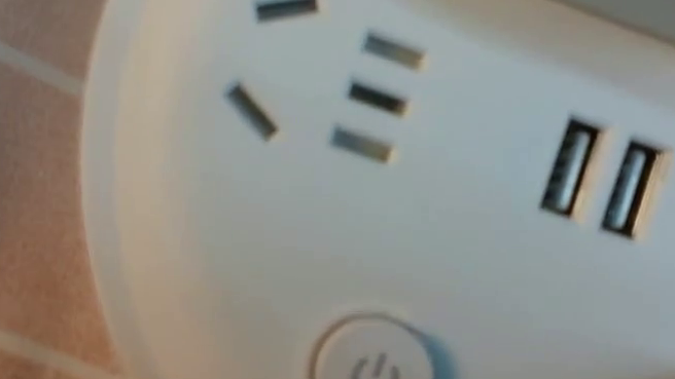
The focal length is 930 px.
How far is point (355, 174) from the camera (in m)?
0.115
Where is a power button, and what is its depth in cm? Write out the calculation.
Pixel: (372, 373)
Edges: (312, 375), (432, 375)
Size in the image = 432 - 312 = 120 px
Physical size ~ 1.5 cm
Distance from the camera = focal length * physical size / size in the image = 930 * 1.5 / 120 = 11.6 cm
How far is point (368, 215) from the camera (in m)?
0.116
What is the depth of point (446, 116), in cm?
11.7
